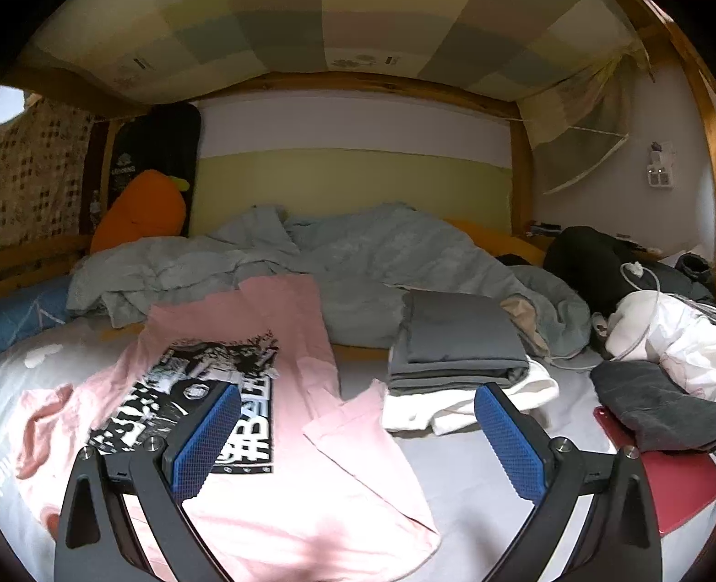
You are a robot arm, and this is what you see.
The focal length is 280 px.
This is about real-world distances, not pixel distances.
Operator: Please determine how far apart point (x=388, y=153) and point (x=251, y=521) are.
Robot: Somewhere around 46.7 in.
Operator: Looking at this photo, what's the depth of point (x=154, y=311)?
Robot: Depth: 22.1 in.
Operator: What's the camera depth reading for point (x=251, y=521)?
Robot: 6.0 in from the camera.
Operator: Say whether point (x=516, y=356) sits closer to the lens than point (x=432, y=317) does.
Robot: yes
